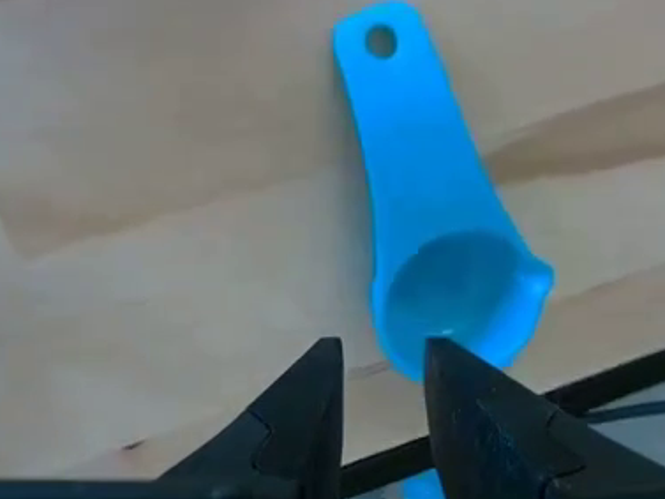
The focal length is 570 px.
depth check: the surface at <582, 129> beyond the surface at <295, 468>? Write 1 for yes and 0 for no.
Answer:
1
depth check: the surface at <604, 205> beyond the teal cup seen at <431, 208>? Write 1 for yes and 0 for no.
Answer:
1
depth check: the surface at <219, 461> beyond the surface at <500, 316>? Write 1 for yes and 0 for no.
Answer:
0
